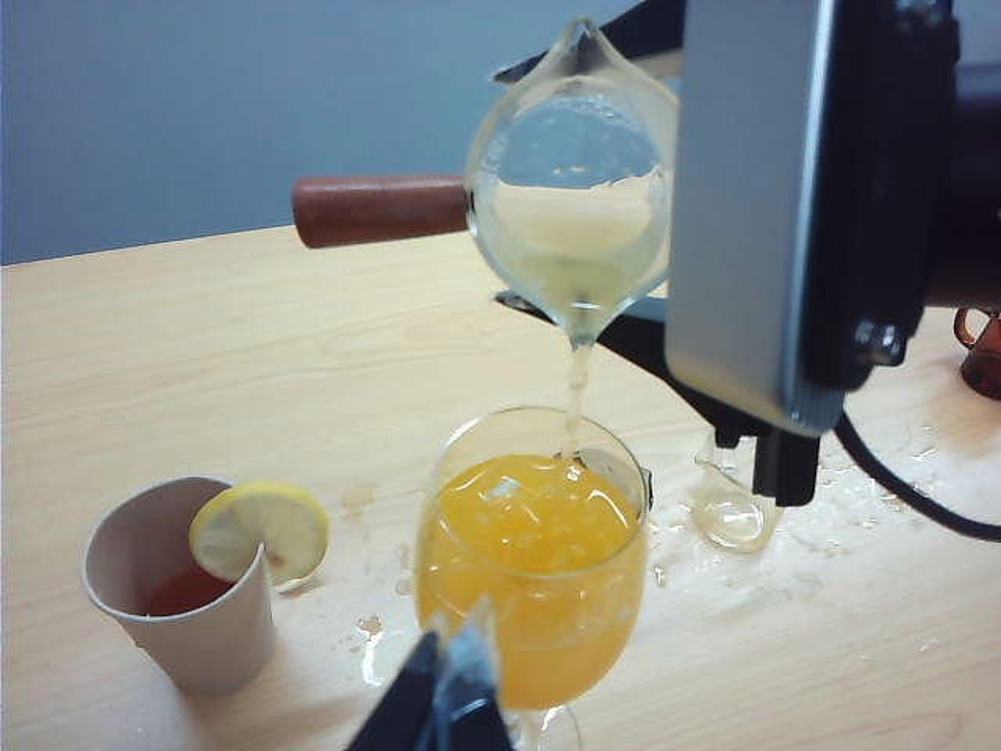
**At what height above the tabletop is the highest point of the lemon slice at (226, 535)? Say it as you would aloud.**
Four inches.

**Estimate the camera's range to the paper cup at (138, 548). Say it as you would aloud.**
Thirteen inches.

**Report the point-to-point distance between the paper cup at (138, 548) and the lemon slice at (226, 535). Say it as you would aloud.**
Two inches.

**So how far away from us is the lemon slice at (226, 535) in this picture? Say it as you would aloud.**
Twelve inches.

